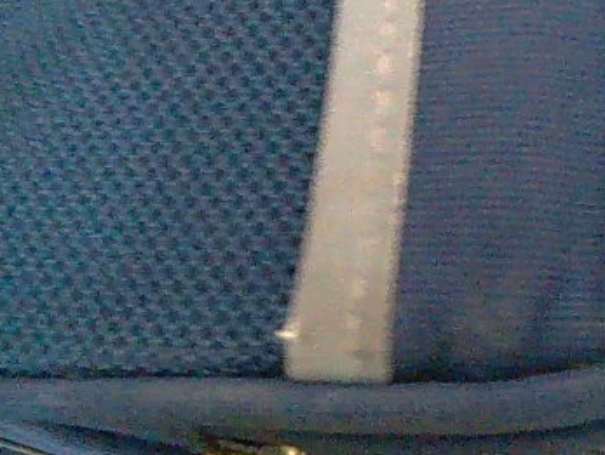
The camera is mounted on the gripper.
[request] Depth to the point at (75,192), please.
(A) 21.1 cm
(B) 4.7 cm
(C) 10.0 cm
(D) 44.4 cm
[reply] (C) 10.0 cm
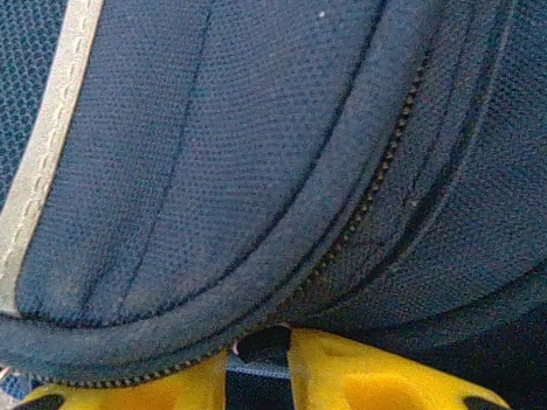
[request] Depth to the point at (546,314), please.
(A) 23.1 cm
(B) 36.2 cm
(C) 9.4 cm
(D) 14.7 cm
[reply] (C) 9.4 cm
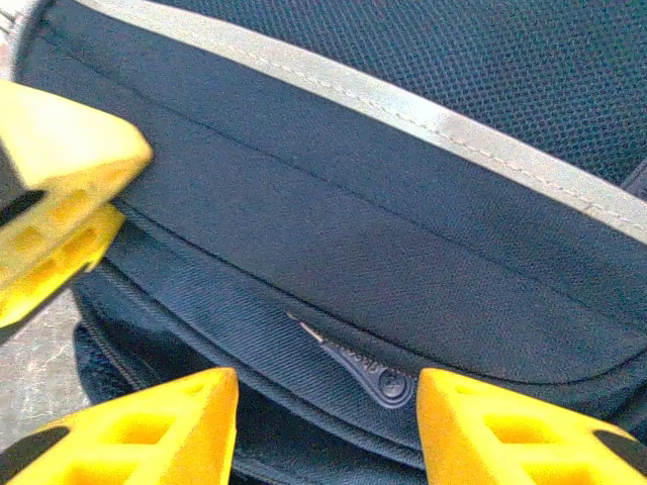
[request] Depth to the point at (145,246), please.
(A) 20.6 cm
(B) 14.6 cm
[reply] (B) 14.6 cm
